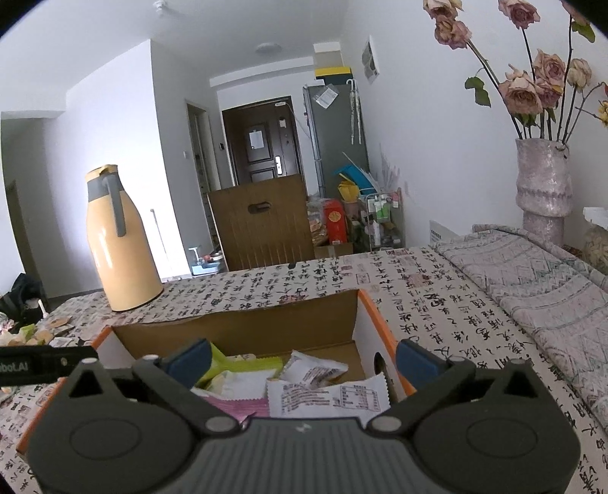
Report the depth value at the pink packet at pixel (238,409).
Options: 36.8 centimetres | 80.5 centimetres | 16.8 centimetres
16.8 centimetres

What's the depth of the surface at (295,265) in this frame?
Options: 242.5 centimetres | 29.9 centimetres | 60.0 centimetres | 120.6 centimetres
60.0 centimetres

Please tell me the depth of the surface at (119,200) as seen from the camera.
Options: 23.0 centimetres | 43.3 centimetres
43.3 centimetres

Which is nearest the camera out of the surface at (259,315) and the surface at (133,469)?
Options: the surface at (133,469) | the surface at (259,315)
the surface at (133,469)

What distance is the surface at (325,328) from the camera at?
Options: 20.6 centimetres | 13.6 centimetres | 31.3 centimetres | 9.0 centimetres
31.3 centimetres

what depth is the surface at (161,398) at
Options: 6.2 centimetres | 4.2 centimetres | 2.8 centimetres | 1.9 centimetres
6.2 centimetres

